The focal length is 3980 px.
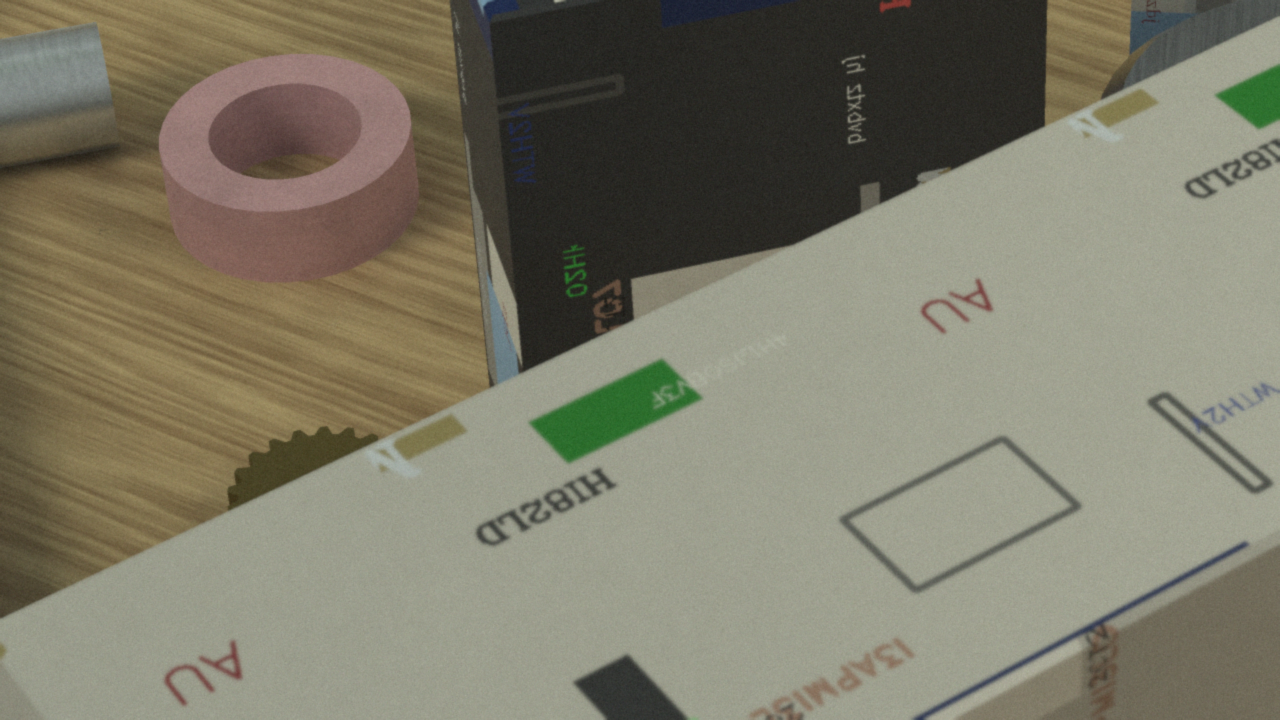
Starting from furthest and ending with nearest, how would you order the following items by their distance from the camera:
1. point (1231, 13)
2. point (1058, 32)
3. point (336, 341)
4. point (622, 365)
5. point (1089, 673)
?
1. point (1058, 32)
2. point (336, 341)
3. point (1231, 13)
4. point (622, 365)
5. point (1089, 673)

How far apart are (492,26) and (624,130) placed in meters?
0.031

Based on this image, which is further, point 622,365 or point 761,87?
point 761,87

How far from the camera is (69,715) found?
333mm

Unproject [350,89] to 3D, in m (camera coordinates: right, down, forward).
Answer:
(-0.061, -0.057, 0.836)

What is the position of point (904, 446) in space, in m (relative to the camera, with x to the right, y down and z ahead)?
(0.023, 0.008, 0.352)

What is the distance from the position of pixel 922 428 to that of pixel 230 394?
17.89 inches

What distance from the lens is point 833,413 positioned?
355mm

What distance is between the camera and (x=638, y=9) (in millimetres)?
606

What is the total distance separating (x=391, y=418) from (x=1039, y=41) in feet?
0.666

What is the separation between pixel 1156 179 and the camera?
1.238 ft

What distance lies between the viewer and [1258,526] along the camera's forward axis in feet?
1.122

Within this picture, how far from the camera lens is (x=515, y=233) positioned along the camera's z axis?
24.71 inches

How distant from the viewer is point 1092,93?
0.853m

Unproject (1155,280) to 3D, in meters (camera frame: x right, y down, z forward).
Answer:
(0.047, -0.007, 0.367)

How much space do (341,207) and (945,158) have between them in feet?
0.664

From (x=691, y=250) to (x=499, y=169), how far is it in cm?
3.6

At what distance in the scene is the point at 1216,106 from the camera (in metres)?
0.385

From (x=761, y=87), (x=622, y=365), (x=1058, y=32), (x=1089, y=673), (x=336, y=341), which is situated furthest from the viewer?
(x=1058, y=32)

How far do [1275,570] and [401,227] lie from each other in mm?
498

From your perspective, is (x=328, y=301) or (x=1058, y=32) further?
(x=1058, y=32)

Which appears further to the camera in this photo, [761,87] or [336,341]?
[336,341]

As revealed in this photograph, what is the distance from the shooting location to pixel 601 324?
2.115 ft
